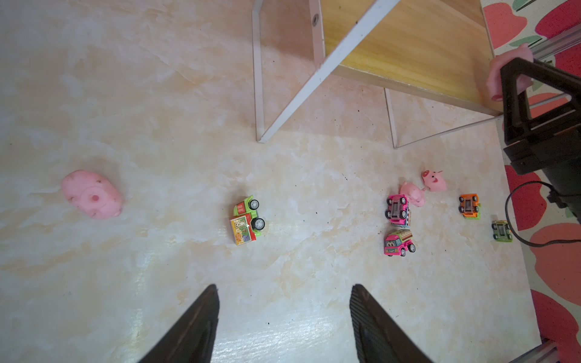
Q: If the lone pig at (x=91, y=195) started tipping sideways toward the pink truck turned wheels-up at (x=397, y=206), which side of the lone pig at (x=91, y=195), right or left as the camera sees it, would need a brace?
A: Right.
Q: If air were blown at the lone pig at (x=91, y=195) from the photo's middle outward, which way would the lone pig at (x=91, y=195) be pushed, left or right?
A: Left.
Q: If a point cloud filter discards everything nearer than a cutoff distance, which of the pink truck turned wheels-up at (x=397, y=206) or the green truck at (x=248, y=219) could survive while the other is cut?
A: The pink truck turned wheels-up.
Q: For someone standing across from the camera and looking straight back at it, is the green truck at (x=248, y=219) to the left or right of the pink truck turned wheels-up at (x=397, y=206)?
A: Right.
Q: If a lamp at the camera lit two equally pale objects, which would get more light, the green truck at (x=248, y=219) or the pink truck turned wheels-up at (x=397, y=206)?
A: The green truck.
